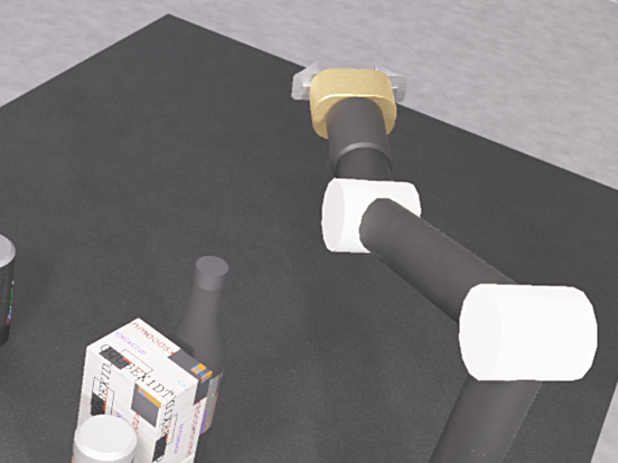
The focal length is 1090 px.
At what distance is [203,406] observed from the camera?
988 mm

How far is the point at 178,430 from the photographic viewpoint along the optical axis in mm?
971

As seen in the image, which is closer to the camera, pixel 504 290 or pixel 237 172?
pixel 504 290

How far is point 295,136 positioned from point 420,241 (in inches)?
32.44

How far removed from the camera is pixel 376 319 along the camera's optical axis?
1.362m

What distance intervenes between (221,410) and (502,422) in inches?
17.30

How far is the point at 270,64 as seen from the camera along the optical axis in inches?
74.44

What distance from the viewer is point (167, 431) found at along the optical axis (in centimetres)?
95.4

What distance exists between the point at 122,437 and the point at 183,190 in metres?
0.624

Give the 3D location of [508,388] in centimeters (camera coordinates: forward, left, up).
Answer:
(78.6, -14.3, -11.2)

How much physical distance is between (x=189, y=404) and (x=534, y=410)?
19.30 inches

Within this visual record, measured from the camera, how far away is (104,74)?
173.8 cm

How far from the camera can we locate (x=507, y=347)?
0.746m

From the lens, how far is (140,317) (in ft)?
4.171

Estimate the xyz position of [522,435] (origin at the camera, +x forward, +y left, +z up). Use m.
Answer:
(1.243, -0.241, -0.231)
